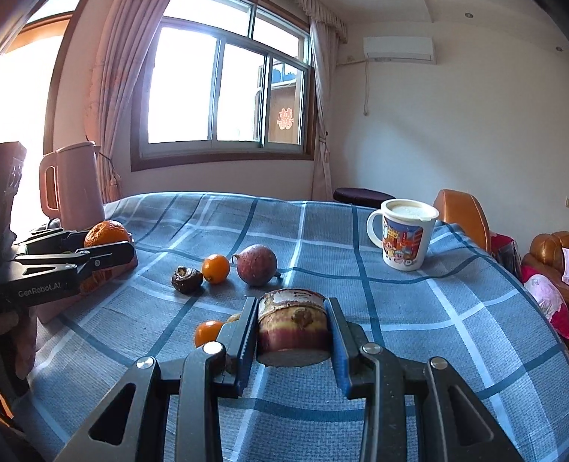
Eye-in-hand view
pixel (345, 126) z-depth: 2.4 m
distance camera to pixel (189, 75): 1.2 m
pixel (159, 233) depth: 0.4 m
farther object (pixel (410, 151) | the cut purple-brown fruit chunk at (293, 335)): pixel (410, 151)
